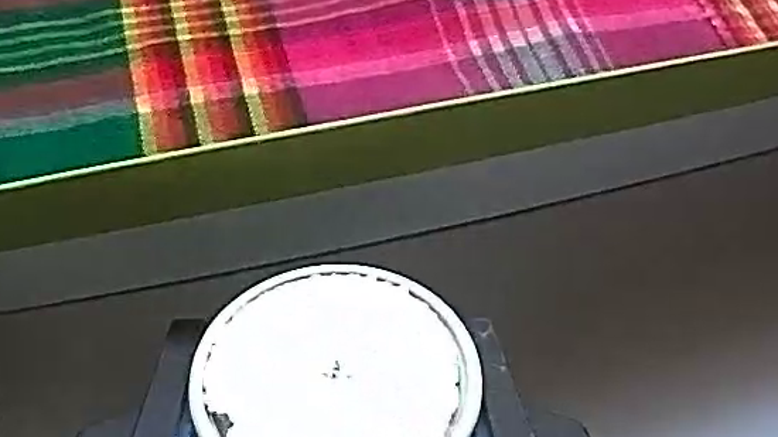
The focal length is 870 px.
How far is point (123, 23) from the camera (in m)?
0.174
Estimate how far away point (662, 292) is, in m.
0.141
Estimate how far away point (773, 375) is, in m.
0.132
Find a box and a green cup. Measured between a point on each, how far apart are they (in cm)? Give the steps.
Box: pixel (473, 139), depth ≈ 12.7 cm
Green cup: pixel (338, 422), depth ≈ 9.4 cm
Difference in the image plane ≈ 3.7 cm
Depth difference = 12.7 - 9.4 = 3.3 cm
Straight-line distance = √(difference in the image plane² + depth difference²) = √(3.7² + 3.3²) = 5.0 cm
